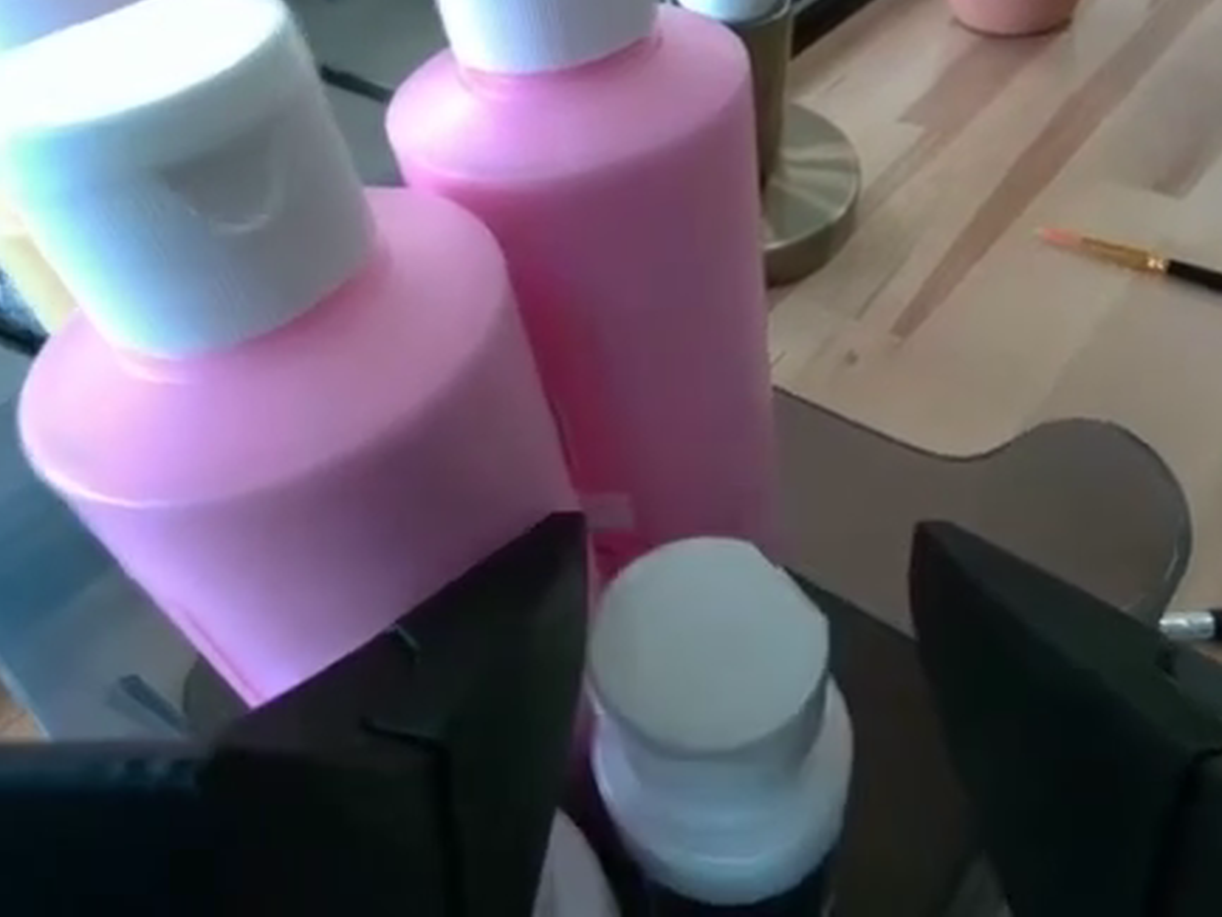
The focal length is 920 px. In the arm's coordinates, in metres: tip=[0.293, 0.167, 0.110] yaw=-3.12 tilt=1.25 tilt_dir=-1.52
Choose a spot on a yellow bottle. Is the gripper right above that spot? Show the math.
Yellow bottle: pixel (4, 252)
Where the gripper would land: (756, 575)
Error right in the picture ≈ -0.095 m
Error up in the picture ≈ 0.032 m
Picture right, in the arm's axes = (cos(yaw), sin(yaw)) = (cos(-3.12), sin(-3.12)) = (-1.000, -0.022)
Picture up, in the arm's axes = (-sin(yaw), cos(yaw)) = (0.022, -1.000)
Move = error right * picture right + error up * picture up = -0.095 * (-1.000, -0.022) + 0.032 * (0.022, -1.000) = (0.096, -0.030) m
New position = tip + move = (0.293, 0.167) + (0.096, -0.030) = (0.389, 0.137) m
Distance to move = sqrt(0.096^2 + (-0.030)^2) = 0.101 m
Lined up (within 0.02 m)? 0.101 >= 0.02, so no
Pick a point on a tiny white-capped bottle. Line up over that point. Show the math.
Tiny white-capped bottle: pixel (721, 706)
Where the gripper would land: (756, 575)
Error right in the picture ≈ -0.005 m
Error up in the picture ≈ -0.022 m
Picture right, in the arm's axes = (cos(yaw), sin(yaw)) = (cos(-3.12), sin(-3.12)) = (-1.000, -0.022)
Picture up, in the arm's axes = (-sin(yaw), cos(yaw)) = (0.022, -1.000)
Move = error right * picture right + error up * picture up = -0.005 * (-1.000, -0.022) + (-0.022) * (0.022, -1.000) = (0.005, 0.022) m
New position = tip + move = (0.293, 0.167) + (0.005, 0.022) = (0.298, 0.189) m
Distance to move = sqrt(0.005^2 + 0.022^2) = 0.023 m
Lined up to begin with (within 0.02 m)? 0.023 >= 0.02, so no
